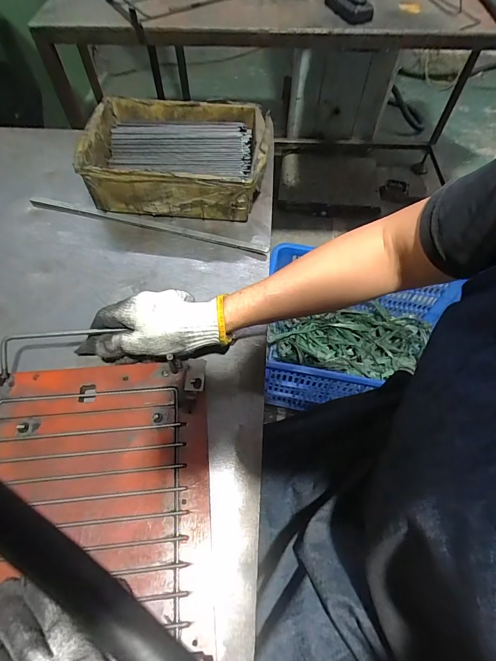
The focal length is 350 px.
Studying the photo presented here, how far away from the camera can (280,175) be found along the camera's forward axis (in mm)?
1533

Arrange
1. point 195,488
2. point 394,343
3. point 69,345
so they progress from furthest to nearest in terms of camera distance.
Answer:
point 394,343
point 69,345
point 195,488

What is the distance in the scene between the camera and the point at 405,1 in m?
0.64

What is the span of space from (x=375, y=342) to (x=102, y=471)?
966 mm

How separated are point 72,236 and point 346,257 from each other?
1.226 ft

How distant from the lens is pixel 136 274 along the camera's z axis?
1.517 feet

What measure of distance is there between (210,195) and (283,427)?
1.135ft

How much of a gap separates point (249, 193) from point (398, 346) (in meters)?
0.86

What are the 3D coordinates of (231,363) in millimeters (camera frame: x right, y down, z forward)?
(-19, 39, 407)

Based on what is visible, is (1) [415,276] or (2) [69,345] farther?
(2) [69,345]

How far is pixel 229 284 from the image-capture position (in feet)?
1.51

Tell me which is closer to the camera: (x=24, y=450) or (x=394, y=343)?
(x=24, y=450)

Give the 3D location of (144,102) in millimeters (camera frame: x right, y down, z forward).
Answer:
(-158, -350, 536)

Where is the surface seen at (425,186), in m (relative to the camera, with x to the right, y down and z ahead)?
(0.769, -0.623, 1.510)

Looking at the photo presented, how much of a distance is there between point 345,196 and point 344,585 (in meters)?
1.42

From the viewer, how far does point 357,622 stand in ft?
1.13

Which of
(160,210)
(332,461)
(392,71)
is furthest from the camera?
(392,71)

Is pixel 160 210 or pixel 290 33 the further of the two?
pixel 290 33

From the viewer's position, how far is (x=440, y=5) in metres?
0.64

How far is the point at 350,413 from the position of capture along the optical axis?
465 mm

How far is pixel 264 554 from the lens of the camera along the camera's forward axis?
51.1 cm

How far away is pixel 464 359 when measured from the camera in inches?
9.59

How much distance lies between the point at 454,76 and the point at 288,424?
2225 mm
